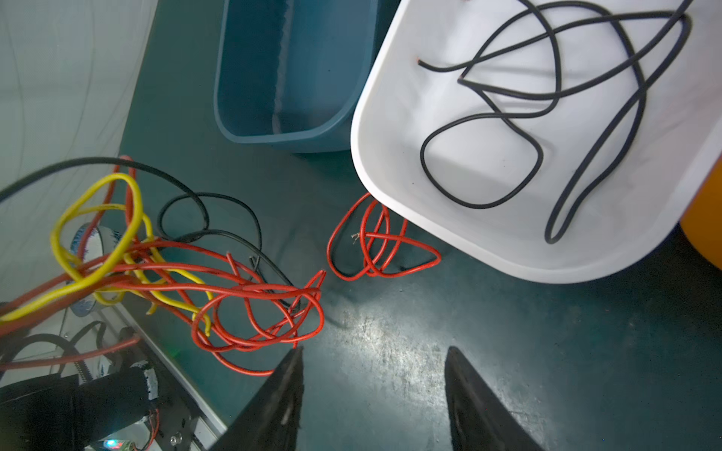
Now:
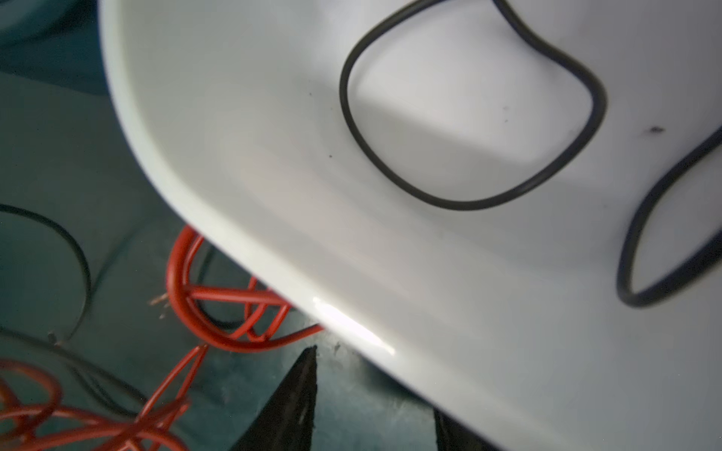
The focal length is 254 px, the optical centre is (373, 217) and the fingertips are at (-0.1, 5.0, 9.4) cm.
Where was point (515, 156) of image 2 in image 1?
[506, 182]
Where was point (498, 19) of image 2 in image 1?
[501, 122]
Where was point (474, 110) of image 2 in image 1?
[487, 160]
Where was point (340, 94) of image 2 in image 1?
[420, 153]
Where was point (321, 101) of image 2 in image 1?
[408, 156]
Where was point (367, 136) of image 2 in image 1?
[432, 173]
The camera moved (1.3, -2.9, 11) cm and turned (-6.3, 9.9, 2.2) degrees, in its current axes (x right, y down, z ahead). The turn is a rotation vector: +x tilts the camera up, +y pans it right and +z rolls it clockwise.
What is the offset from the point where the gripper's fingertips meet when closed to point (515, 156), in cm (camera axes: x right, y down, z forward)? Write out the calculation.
Same point in image 1: (506, 182)
Lens distortion: small
Without the rotation = (506, 182) rotated by (6.3, -9.9, -2.2) degrees = (455, 152)
Shift in x = 455 - 515 = -60 px
Pixels from centre = 455 - 373 = 82 px
Depth = (focal length × move right - pixels from centre × move ahead) / shift = (254 × 1.3 - 82 × 11) / (-60) = (330.2 - 902) / (-60) = -571.8 / (-60) = 9.5 cm
Right of the camera ≈ 5.3 cm
Down from the camera ≈ -2.1 cm
From the fingertips = (right, down, depth) - fingertips = (5.3, -2.1, 9.5) - (-0.1, 5.0, 9.4) = (5.4, -7.1, 0.1) cm
Would the fingertips close on that exact spot? no
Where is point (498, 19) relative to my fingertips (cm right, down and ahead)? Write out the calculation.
Same point in image 1: (501, 122)
Lens distortion: small
Without the rotation = (501, 122) rotated by (6.3, -9.9, -2.2) degrees = (450, 92)
Shift in y = 92 - 19 = 73 px
Pixels from centre = 92 - 217 = -125 px
Depth = (focal length × move down - pixels from centre × move ahead) / shift = (254 × (-2.9) - (-125) × 11) / 73 = (-736.6 - (-1375)) / 73 = 638.4 / 73 = 8.7 cm
Right of the camera ≈ 4.2 cm
Down from the camera ≈ -6.4 cm
From the fingertips = (right, down, depth) - fingertips = (4.2, -6.4, 8.7) - (-0.1, 5.0, 9.4) = (4.3, -11.4, -0.7) cm
Would the fingertips close on that exact spot? no
